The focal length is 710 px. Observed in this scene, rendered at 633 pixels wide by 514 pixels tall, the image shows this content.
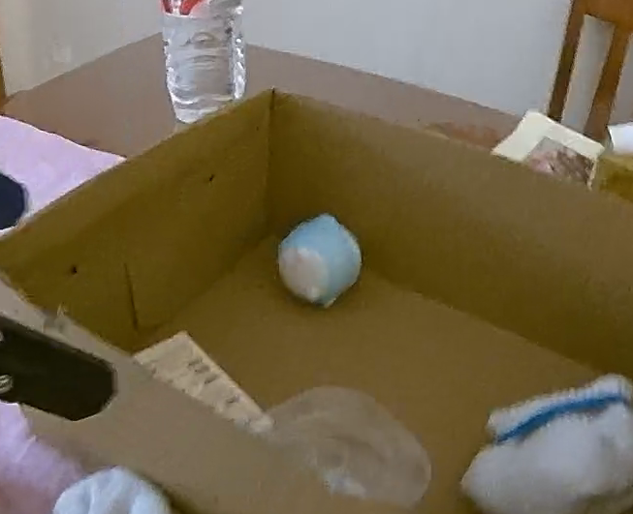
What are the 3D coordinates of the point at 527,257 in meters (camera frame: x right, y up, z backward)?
(0.109, 0.002, -0.365)

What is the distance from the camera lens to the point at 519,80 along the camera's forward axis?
127.7 centimetres

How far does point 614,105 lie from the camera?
1165mm

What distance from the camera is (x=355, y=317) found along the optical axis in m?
0.404

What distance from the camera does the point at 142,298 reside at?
1.212 feet

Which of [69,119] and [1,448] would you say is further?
[69,119]

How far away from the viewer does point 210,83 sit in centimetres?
58.9

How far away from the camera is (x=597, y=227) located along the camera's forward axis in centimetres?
33.6

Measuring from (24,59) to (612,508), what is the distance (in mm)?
2153

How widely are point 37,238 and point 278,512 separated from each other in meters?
0.160

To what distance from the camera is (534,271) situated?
1.204 feet

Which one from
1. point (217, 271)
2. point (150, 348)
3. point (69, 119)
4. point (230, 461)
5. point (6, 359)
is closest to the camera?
point (6, 359)

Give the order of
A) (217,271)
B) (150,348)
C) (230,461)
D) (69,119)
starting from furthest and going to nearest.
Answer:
(69,119) → (217,271) → (150,348) → (230,461)

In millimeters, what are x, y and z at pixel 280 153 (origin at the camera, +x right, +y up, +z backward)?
(-21, 62, -425)

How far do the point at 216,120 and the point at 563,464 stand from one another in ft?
0.792

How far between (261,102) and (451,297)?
6.09 inches

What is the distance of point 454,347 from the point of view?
385 mm

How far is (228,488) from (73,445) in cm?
10.1

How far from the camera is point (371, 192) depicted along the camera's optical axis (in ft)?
1.321

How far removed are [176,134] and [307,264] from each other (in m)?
0.100

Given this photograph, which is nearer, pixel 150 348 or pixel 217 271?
pixel 150 348

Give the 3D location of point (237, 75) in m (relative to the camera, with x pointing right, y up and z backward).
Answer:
(-0.068, 0.156, -0.601)

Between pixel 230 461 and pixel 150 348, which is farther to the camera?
pixel 150 348
